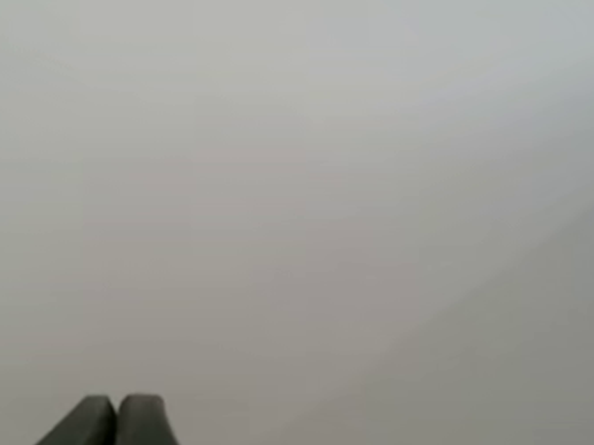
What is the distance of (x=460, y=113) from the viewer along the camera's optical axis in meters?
0.566

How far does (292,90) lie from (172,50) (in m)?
0.105

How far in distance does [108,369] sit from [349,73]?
318mm

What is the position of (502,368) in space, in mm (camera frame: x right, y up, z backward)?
(162, -117, -572)

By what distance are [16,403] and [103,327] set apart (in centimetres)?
10.6

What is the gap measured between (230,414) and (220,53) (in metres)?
0.301

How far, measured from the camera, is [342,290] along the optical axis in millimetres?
569

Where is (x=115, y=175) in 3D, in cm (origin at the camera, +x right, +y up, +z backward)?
(-15.3, 3.9, -56.4)

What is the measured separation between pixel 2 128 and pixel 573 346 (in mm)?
502

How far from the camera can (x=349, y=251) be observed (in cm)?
56.8

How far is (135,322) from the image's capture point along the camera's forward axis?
0.568 m

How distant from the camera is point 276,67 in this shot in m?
0.564

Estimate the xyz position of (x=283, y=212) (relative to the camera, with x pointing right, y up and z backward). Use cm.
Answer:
(-1.2, 0.8, -56.6)

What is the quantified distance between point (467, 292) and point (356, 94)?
0.182 metres

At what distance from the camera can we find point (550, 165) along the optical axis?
568mm

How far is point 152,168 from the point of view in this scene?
0.564 m

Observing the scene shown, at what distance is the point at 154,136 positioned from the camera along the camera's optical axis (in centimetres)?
56.3

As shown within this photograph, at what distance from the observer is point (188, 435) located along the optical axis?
0.572 m
